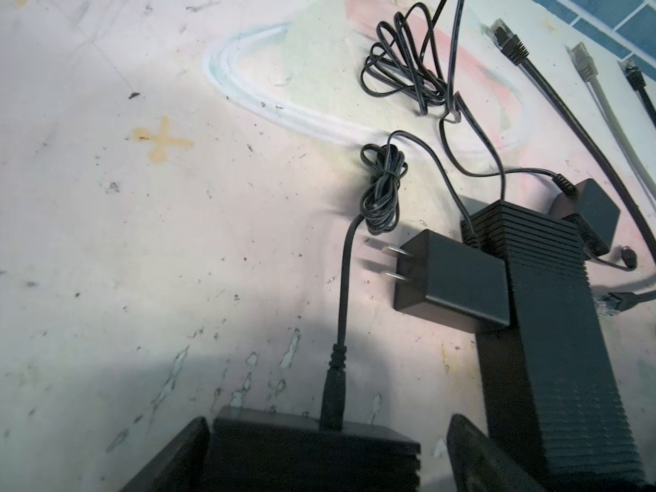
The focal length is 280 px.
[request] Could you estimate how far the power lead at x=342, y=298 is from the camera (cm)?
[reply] Approximately 13.0 cm.
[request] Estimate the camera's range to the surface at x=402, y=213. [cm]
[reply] Approximately 16.6 cm.
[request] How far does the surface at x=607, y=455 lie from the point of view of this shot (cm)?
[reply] Approximately 12.2 cm.
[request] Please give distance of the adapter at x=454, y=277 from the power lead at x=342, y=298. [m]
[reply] Approximately 0.054 m.
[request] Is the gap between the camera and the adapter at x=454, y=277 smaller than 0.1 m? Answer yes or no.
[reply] No.
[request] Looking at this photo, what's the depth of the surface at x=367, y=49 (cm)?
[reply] Approximately 21.2 cm.
